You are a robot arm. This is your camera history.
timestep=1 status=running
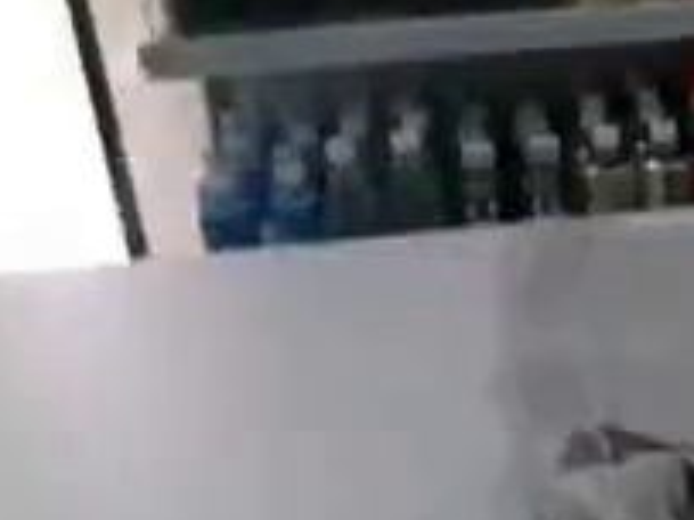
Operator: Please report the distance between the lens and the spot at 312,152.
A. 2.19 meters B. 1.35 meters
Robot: B. 1.35 meters
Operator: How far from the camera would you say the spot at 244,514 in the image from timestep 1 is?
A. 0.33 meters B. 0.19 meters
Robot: A. 0.33 meters
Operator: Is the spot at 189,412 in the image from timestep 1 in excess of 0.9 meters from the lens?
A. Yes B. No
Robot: B. No
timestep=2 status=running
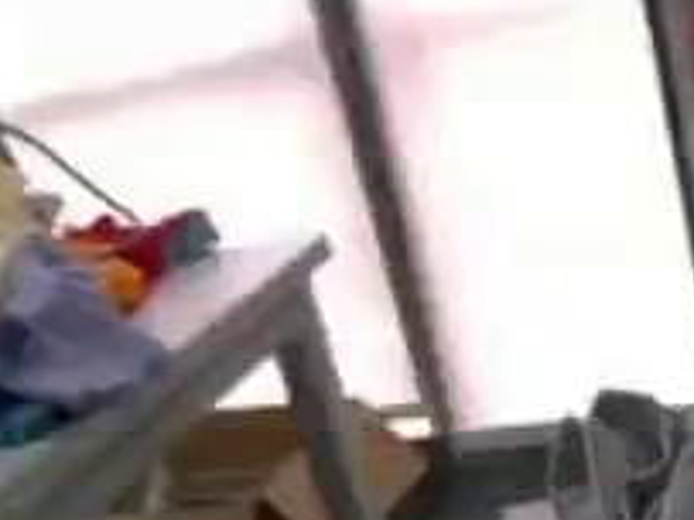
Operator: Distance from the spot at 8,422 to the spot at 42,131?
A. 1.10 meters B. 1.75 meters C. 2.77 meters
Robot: B. 1.75 meters
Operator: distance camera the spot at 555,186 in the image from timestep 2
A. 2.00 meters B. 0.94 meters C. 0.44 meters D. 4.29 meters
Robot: A. 2.00 meters
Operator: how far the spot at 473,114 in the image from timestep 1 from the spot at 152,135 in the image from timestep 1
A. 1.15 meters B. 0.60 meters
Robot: B. 0.60 meters
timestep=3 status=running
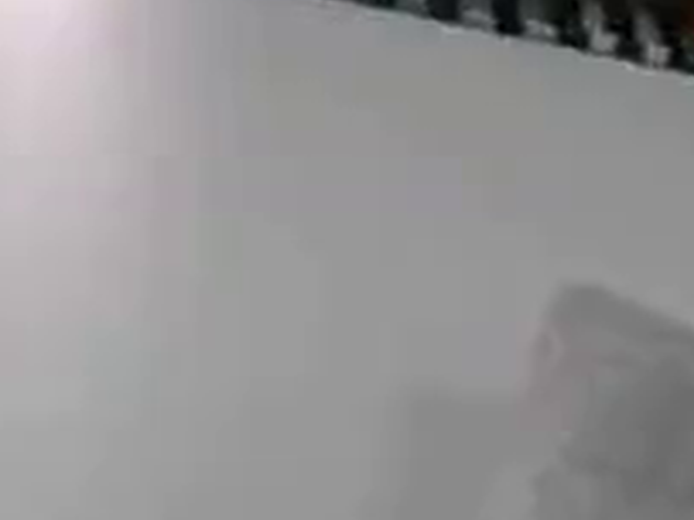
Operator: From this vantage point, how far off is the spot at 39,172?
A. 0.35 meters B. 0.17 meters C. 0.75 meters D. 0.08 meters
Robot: A. 0.35 meters
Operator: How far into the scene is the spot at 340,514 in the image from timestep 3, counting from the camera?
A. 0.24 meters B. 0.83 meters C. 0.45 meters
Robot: A. 0.24 meters
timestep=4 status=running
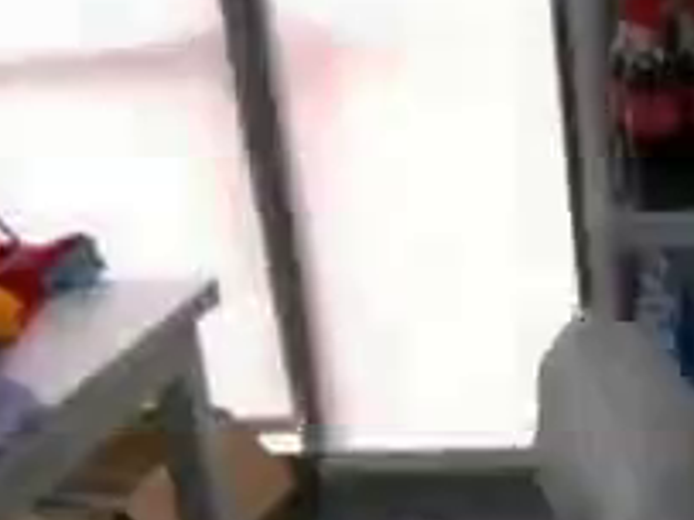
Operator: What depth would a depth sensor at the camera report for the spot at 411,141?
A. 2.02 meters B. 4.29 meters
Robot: A. 2.02 meters
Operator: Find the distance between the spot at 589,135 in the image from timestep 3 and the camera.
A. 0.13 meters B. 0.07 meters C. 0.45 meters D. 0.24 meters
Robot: C. 0.45 meters
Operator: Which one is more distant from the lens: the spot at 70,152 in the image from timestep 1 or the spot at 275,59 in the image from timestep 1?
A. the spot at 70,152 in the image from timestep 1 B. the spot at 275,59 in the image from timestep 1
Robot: A. the spot at 70,152 in the image from timestep 1
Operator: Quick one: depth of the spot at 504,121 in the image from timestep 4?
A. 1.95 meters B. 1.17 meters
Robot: A. 1.95 meters
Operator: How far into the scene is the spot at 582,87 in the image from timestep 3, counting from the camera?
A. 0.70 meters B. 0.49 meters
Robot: B. 0.49 meters
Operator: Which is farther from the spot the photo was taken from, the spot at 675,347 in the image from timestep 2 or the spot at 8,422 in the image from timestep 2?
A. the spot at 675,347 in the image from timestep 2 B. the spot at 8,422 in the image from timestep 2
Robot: A. the spot at 675,347 in the image from timestep 2
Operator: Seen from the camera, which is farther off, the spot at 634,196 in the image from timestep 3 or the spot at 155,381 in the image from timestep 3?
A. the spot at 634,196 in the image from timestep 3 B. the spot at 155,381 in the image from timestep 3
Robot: A. the spot at 634,196 in the image from timestep 3
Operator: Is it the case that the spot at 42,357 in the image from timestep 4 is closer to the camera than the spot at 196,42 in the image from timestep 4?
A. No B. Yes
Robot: B. Yes
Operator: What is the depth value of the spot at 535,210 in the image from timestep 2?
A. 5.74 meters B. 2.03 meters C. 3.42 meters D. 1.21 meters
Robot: B. 2.03 meters
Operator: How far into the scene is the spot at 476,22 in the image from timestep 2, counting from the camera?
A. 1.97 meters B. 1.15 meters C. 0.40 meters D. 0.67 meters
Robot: A. 1.97 meters
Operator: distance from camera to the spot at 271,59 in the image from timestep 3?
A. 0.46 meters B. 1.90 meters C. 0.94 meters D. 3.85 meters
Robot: A. 0.46 meters
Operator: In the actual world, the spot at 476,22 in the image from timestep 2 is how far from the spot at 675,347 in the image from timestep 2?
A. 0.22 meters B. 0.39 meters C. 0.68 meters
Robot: C. 0.68 meters
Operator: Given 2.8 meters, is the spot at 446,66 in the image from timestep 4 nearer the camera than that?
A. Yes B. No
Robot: A. Yes
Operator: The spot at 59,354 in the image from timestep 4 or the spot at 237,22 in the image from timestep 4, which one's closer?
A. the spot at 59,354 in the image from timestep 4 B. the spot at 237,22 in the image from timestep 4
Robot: A. the spot at 59,354 in the image from timestep 4
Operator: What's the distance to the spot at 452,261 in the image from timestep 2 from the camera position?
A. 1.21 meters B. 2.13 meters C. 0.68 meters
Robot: B. 2.13 meters
